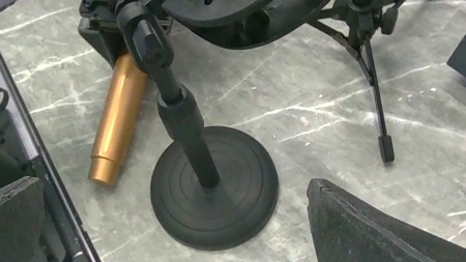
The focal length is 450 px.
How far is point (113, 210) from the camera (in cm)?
40.4
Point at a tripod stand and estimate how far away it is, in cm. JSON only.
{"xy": [357, 8], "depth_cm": 36.1}
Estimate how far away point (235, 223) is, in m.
0.361
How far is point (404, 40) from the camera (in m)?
0.418
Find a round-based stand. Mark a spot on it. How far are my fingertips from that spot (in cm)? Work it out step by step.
Where the fingertips would meet: pixel (173, 187), depth ≈ 14.9 cm
Round-based stand: pixel (216, 215), depth ≈ 36.6 cm
Ahead = object depth - fingertip depth = 36.6 - 14.9 = 21.7 cm
Right of the fingertips ≈ 2.7 cm
Down from the fingertips ≈ 5.1 cm
Distance = sqrt(ahead^2 + right^2 + down^2) = sqrt(21.7^2 + 2.7^2 + 5.1^2) = 22.5 cm
